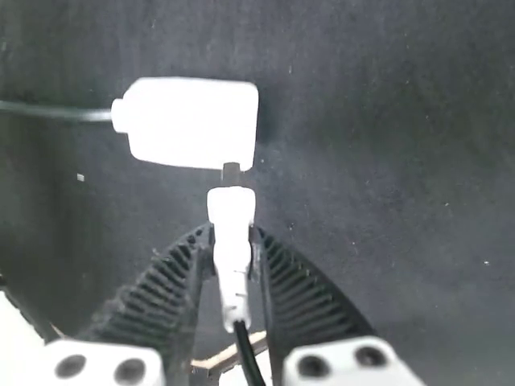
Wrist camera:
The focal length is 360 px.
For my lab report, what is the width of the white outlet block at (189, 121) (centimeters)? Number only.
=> 3.5
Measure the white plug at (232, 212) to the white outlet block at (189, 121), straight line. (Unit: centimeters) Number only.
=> 4.1
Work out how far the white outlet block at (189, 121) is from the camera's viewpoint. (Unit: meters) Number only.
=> 0.138
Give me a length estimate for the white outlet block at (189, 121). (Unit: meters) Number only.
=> 0.058
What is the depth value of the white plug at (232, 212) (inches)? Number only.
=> 4.8
